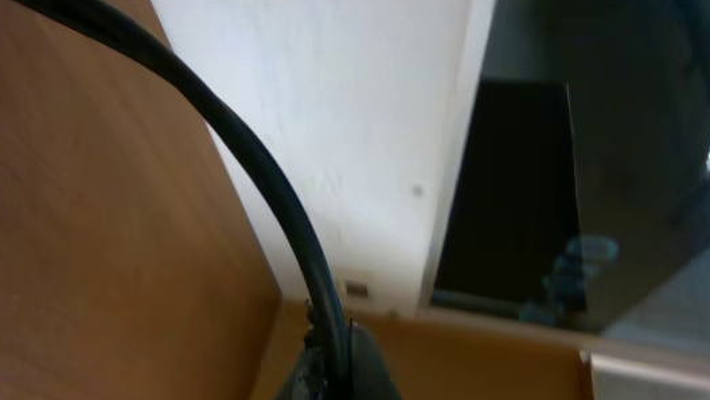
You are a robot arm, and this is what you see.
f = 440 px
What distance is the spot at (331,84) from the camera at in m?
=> Looks like 0.558 m.
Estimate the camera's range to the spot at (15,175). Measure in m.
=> Approximately 0.367 m.
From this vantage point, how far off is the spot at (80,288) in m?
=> That's 0.459 m.
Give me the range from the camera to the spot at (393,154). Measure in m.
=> It's roughly 0.644 m from the lens.
